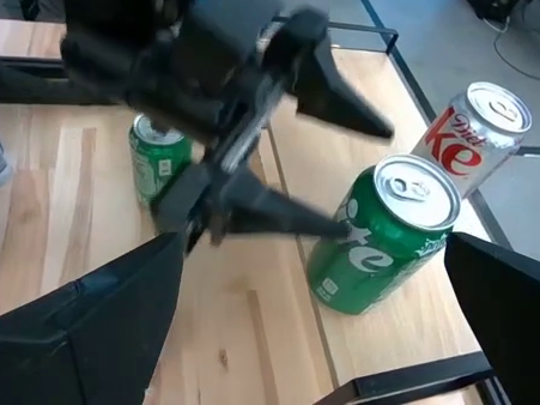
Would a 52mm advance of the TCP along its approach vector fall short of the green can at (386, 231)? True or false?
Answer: True
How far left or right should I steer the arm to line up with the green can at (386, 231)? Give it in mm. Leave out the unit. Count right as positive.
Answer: 43
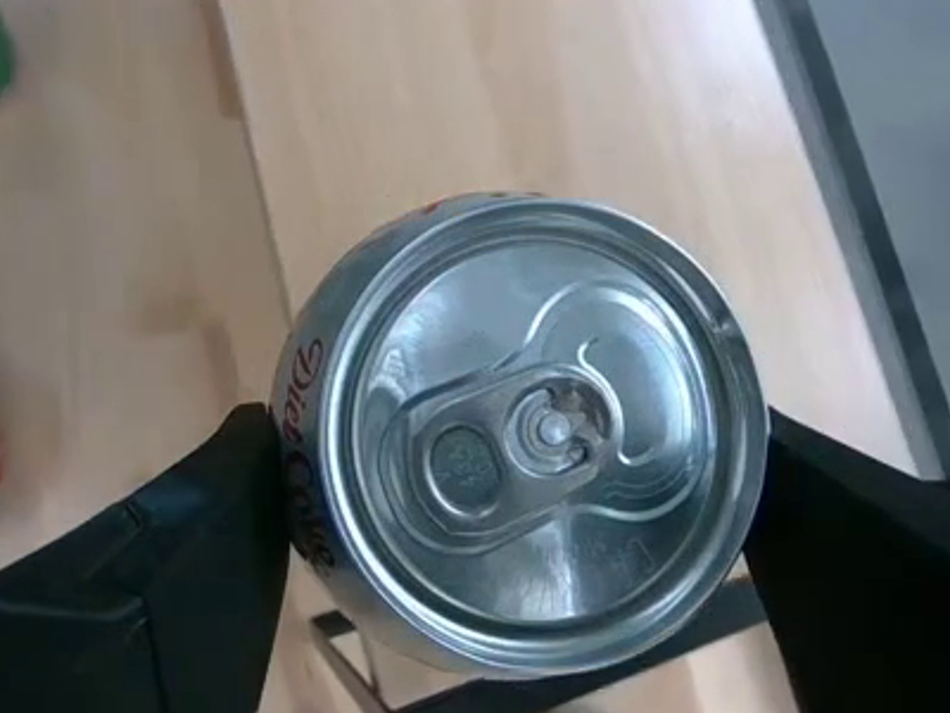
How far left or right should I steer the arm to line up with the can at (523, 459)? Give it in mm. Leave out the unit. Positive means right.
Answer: -3
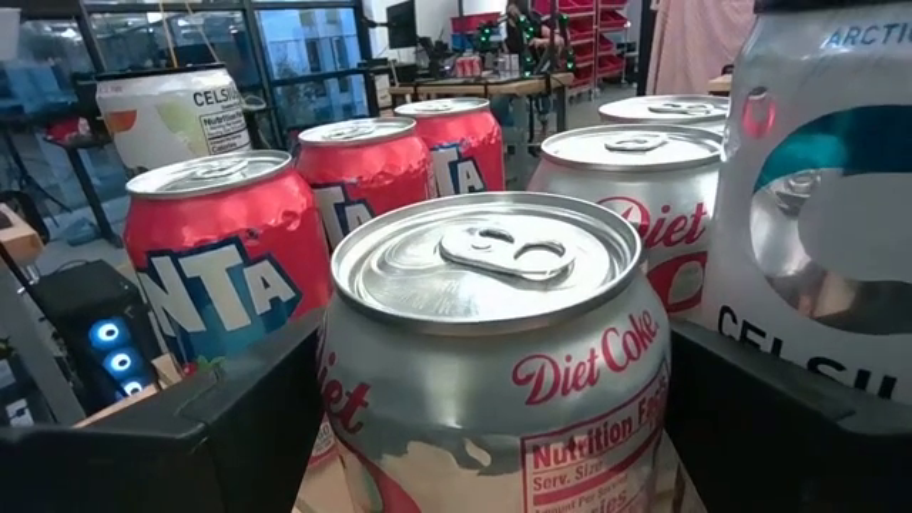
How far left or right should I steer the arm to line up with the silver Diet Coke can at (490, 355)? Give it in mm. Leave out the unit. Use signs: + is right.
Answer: -5
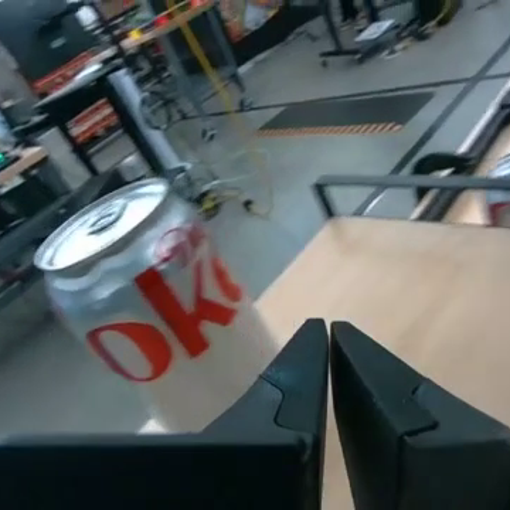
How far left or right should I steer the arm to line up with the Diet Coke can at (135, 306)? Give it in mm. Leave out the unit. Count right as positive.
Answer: -61
